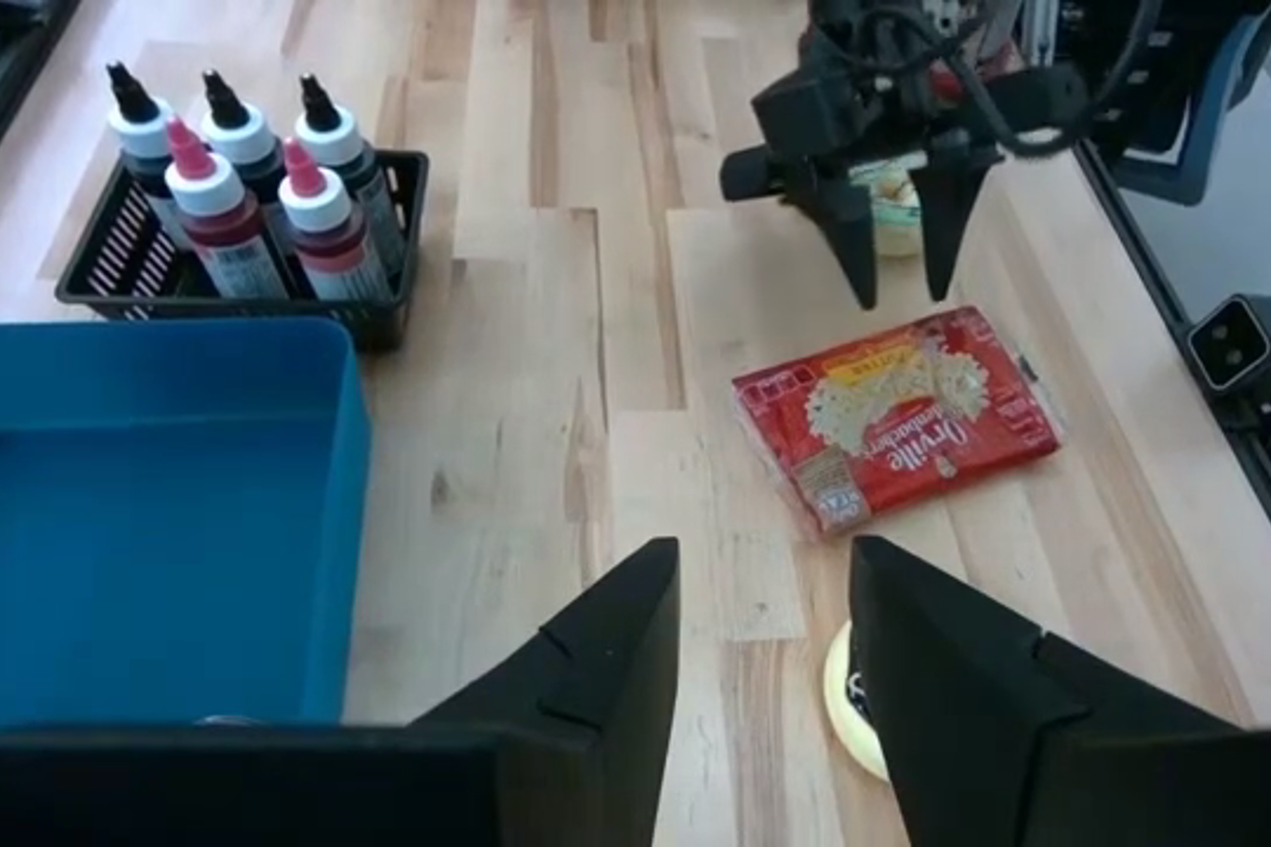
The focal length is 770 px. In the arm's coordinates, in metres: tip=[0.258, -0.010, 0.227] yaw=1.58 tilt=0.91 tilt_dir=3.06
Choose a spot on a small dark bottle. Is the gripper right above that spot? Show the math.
Small dark bottle: at (342, 151)
Where the gripper would land: (664, 785)
Gap right in the picture ≈ -0.166 m
Gap up in the picture ≈ 0.261 m
Picture right, in the arm's axes = (cos(yaw), sin(yaw)) = (cos(1.58), sin(1.58)) = (-0.009, 1.000)
Picture up, in the arm's axes = (-sin(yaw), cos(yaw)) = (-1.000, -0.009)
Move = gap right · picture right + gap up · picture up = -0.166 · (-0.009, 1.000) + 0.261 · (-1.000, -0.009) = (-0.260, -0.168) m
Goal = tip + move = (0.258, -0.010) + (-0.260, -0.168) = (-0.002, -0.178) m
Distance to move = √((-0.260)² + (-0.168)²) = 0.310 m
Lined up (within 0.02 m)? 0.310 ≥ 0.02, so no
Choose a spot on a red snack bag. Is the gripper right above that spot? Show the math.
Red snack bag: at (900, 412)
Where the gripper would land: (664, 785)
Gap right in the picture ≈ 0.121 m
Gap up in the picture ≈ 0.183 m
Picture right, in the arm's axes = (cos(yaw), sin(yaw)) = (cos(1.58), sin(1.58)) = (-0.009, 1.000)
Picture up, in the arm's axes = (-sin(yaw), cos(yaw)) = (-1.000, -0.009)
Move = gap right · picture right + gap up · picture up = 0.121 · (-0.009, 1.000) + 0.183 · (-1.000, -0.009) = (-0.184, 0.119) m
Goal = tip + move = (0.258, -0.010) + (-0.184, 0.119) = (0.074, 0.109) m
Distance to move = √((-0.184)² + 0.119²) = 0.219 m
Lined up (within 0.02 m)? 0.219 ≥ 0.02, so no
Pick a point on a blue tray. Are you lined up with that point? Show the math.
Blue tray: at (158, 443)
Where the gripper would land: (664, 785)
Gap right in the picture ≈ -0.252 m
Gap up in the picture ≈ 0.149 m
Picture right, in the arm's axes = (cos(yaw), sin(yaw)) = (cos(1.58), sin(1.58)) = (-0.009, 1.000)
Picture up, in the arm's axes = (-sin(yaw), cos(yaw)) = (-1.000, -0.009)
Move = gap right · picture right + gap up · picture up = -0.252 · (-0.009, 1.000) + 0.149 · (-1.000, -0.009) = (-0.147, -0.253) m
Goal = tip + move = (0.258, -0.010) + (-0.147, -0.253) = (0.111, -0.263) m
Distance to move = √((-0.147)² + (-0.253)²) = 0.293 m
Lined up (within 0.02 m)? 0.293 ≥ 0.02, so no
